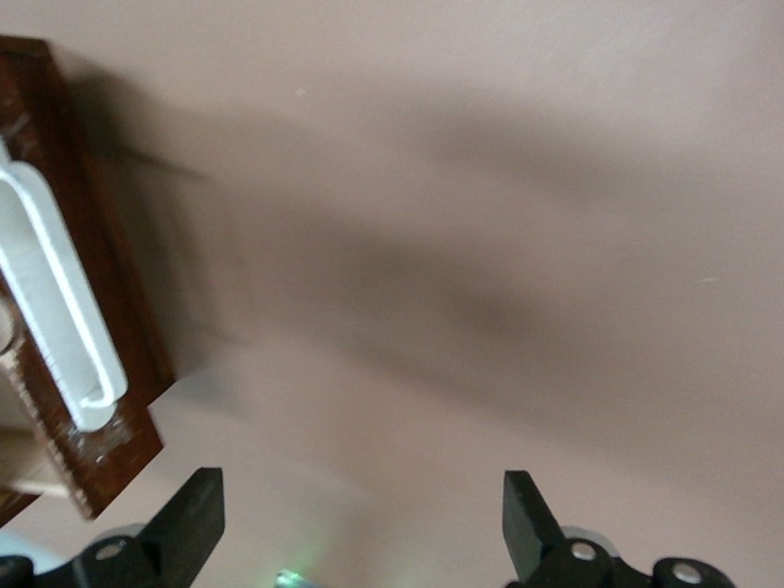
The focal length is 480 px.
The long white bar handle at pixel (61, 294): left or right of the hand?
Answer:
Left.
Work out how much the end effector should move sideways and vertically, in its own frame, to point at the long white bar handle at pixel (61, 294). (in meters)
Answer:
0.217m to the left, 0.029m up.
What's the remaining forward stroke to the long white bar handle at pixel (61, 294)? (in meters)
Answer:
0.170m.
